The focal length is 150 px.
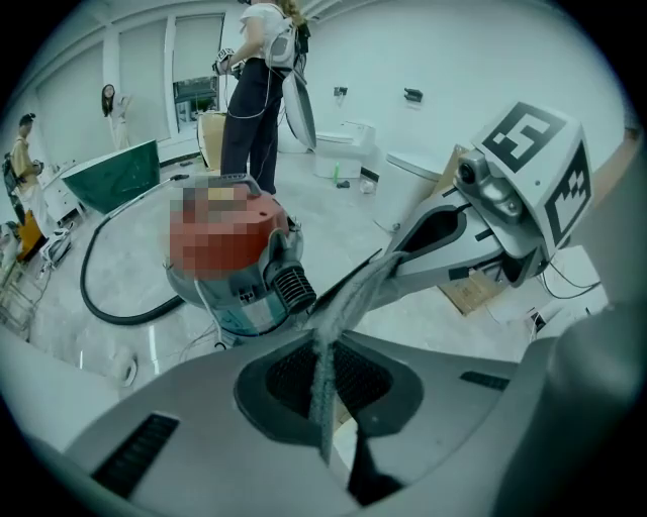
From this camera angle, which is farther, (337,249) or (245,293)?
(337,249)

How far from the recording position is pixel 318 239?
847mm

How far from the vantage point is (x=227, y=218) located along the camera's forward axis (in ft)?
0.633

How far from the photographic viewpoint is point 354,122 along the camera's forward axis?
1364 mm

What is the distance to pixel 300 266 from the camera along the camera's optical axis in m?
0.221

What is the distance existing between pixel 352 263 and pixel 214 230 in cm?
66.6

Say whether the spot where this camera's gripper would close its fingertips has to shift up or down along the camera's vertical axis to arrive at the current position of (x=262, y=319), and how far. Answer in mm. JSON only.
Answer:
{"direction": "down", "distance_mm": 101}

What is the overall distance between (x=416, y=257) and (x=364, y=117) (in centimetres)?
225.2

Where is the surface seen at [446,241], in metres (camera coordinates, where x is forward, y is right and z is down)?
(0.104, 0.102, -0.012)

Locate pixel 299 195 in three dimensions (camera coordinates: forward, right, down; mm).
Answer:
(1184, -180, -496)

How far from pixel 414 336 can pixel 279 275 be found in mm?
633

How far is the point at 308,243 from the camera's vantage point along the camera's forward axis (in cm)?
81.3

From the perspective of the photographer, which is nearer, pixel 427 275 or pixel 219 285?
pixel 427 275

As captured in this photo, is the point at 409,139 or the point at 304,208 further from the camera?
the point at 409,139

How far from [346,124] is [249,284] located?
1990mm

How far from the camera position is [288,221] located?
313mm

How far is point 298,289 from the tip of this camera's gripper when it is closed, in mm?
93

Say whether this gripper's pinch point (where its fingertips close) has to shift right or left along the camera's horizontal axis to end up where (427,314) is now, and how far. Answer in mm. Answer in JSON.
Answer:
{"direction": "right", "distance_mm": 485}

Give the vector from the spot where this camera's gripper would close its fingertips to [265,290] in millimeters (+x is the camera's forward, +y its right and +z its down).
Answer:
(138, -104, 5)

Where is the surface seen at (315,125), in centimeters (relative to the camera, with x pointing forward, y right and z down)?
(218.1, -10.4, -228.5)

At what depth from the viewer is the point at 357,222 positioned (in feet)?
3.378

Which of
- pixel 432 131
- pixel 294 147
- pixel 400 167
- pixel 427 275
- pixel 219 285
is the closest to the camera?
pixel 427 275

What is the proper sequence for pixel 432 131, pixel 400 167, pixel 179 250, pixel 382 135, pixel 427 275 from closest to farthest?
pixel 427 275 < pixel 179 250 < pixel 400 167 < pixel 432 131 < pixel 382 135

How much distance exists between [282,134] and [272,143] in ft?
5.192

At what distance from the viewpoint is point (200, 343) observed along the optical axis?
15.98 inches

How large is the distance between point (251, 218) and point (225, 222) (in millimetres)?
35

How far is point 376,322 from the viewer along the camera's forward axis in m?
0.565
